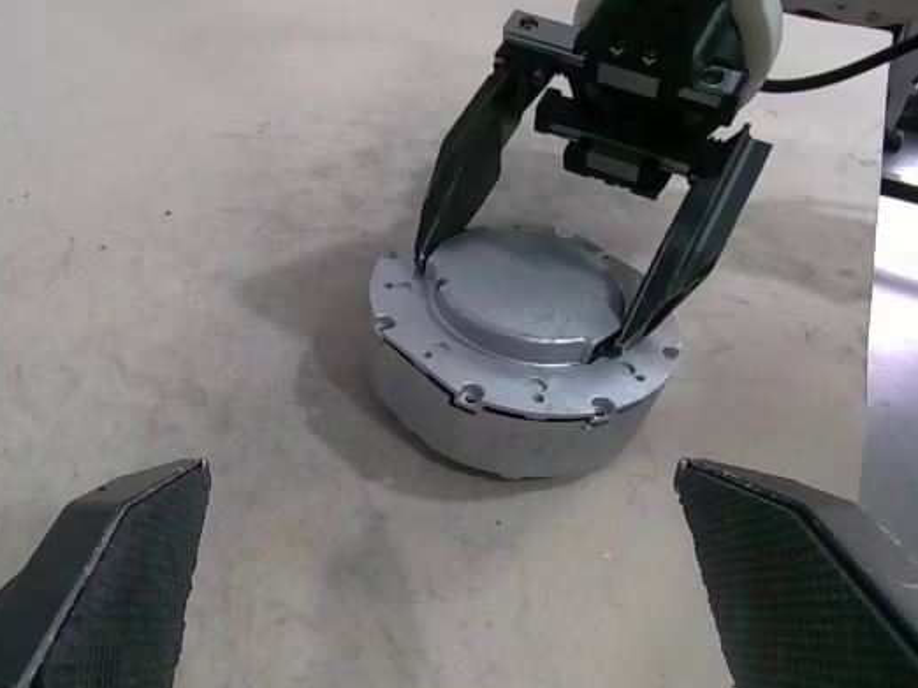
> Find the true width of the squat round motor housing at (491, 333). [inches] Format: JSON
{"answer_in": 3.5}
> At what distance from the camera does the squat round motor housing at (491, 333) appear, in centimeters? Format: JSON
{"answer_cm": 19.0}
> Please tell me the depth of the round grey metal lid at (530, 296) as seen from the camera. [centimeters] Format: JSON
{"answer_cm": 20.1}
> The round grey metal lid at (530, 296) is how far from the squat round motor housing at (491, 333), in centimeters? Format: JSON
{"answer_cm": 2.1}
